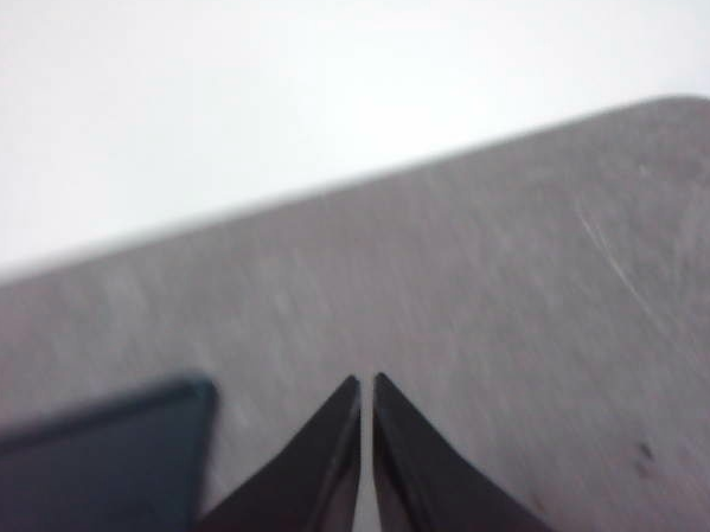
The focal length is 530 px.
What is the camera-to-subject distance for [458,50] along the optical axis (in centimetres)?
67.2

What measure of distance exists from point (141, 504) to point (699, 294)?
1.239 ft

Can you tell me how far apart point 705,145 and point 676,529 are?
489mm

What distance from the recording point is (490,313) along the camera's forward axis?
0.40 metres

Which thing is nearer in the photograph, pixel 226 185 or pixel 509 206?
pixel 509 206

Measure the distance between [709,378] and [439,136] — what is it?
0.49 m

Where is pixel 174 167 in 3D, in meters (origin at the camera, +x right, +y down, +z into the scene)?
(-0.234, -0.128, 0.700)

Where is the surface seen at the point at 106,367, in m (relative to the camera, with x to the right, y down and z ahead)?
(-0.209, 0.086, 0.454)

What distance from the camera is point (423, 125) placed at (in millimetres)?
709

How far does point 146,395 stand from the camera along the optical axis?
1.313 ft

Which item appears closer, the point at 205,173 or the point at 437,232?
the point at 437,232

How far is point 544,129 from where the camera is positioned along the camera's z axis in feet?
2.41

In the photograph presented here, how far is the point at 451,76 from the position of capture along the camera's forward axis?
68.5 centimetres

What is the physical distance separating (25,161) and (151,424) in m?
0.47

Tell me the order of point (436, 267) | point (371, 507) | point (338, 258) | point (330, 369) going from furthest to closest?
point (338, 258) > point (436, 267) > point (330, 369) > point (371, 507)

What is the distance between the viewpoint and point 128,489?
0.32 m

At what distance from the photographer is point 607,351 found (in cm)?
33.3

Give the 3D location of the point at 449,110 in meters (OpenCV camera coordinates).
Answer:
(0.125, -0.205, 0.705)

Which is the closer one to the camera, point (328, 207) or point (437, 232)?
point (437, 232)

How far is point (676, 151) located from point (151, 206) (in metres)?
0.64

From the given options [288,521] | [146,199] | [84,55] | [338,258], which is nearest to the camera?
[288,521]

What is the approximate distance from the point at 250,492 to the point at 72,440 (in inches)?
14.16

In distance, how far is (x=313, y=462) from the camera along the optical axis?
84 mm
